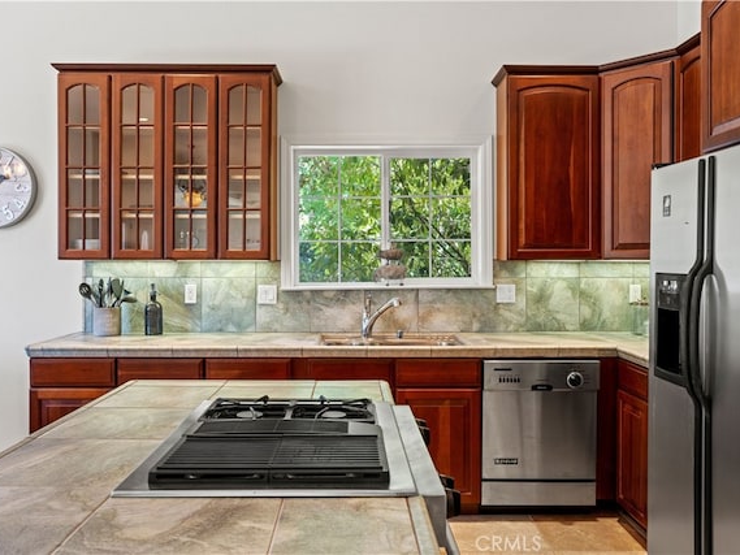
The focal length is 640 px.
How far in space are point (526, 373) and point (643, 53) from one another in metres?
2.11

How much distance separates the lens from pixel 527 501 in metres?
3.25

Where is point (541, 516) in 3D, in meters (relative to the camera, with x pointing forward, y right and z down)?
(3.25, 0.87, 1.21)

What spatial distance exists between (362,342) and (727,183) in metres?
2.14

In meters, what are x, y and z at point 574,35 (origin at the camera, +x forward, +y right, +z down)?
(3.88, 1.23, -1.46)

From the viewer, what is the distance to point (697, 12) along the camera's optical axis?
3689mm

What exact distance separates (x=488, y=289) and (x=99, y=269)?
235 cm

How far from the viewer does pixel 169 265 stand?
3848 millimetres

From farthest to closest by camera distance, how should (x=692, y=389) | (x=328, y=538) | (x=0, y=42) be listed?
(x=0, y=42)
(x=692, y=389)
(x=328, y=538)

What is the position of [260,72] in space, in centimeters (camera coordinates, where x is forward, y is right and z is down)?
(350, -60, -113)

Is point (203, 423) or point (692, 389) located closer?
point (203, 423)

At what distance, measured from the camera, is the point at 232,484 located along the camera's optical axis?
3.69 feet

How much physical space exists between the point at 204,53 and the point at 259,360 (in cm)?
192

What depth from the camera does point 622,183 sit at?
3.43 meters

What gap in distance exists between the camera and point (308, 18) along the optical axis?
3.84 meters

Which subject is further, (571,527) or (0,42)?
(0,42)

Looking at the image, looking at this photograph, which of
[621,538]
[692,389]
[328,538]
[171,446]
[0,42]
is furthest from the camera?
[0,42]

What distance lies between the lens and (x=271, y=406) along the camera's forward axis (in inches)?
66.7

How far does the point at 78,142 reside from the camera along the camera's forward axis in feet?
11.5

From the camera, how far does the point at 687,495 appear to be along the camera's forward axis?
7.05ft

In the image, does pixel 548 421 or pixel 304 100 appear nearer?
pixel 548 421

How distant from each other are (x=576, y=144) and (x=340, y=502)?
2935mm

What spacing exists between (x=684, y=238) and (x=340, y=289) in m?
2.13
